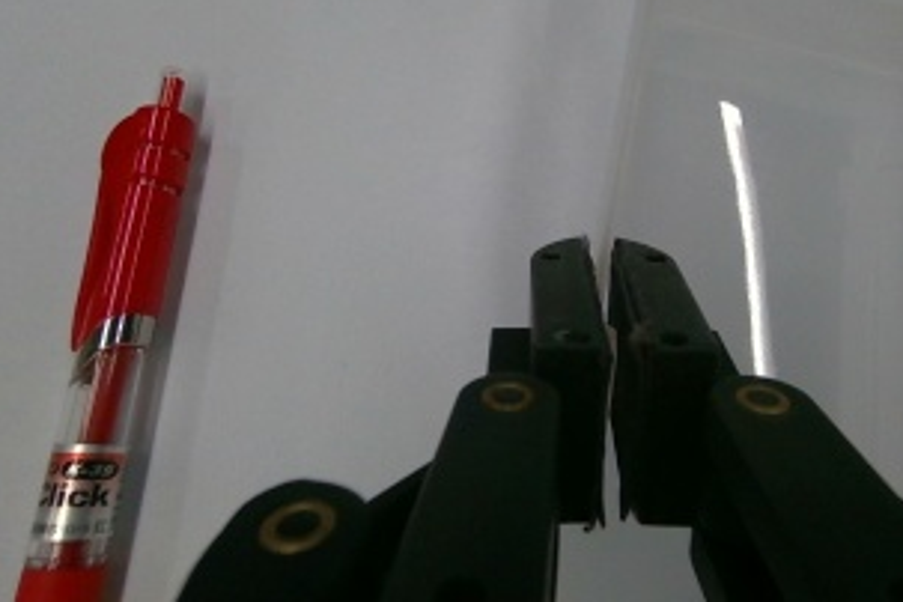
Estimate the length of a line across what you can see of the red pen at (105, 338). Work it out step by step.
Real size ~ 1.3 cm
Opposite edges: (74, 332), (147, 346)
Size in pixels = sqrt((147 - 74)**2 + (346 - 332)**2) = 74 px
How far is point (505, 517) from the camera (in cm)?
5.4
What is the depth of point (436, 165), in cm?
14.7
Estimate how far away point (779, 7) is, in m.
0.125
